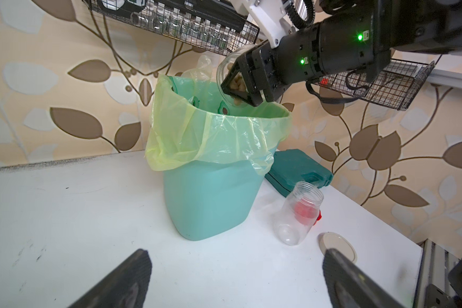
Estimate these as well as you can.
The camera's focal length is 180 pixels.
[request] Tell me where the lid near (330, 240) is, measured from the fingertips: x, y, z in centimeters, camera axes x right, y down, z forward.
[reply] (22.8, 13.9, 33.7)
